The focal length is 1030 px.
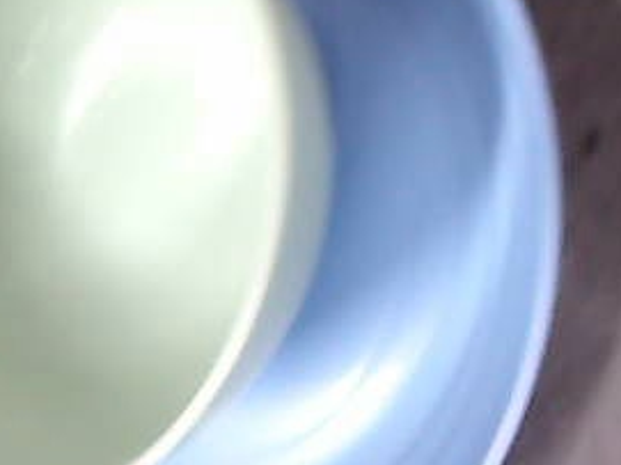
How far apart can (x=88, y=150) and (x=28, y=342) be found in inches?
2.08

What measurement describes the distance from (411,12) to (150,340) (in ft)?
0.337

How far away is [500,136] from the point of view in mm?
217

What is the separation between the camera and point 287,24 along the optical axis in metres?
0.198

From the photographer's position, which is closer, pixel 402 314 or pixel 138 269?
pixel 402 314

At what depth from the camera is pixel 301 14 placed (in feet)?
0.801

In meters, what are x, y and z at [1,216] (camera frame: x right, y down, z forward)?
(-0.083, -0.004, 0.276)

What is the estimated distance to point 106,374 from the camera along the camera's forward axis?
0.250 metres

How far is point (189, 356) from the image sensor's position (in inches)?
9.85

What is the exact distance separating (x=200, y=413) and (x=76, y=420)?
0.054 meters

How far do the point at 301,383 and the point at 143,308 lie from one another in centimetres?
4.7

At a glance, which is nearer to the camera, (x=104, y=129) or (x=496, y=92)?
(x=496, y=92)

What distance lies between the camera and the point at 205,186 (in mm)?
257

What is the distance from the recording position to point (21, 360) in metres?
0.253

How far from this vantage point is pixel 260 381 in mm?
251

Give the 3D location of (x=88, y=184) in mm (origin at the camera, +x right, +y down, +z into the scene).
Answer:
(-60, -13, 276)

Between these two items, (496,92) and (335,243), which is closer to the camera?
(496,92)

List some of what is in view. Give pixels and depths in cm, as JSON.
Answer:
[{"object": "bowl", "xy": [51, 175], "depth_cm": 28.1}]
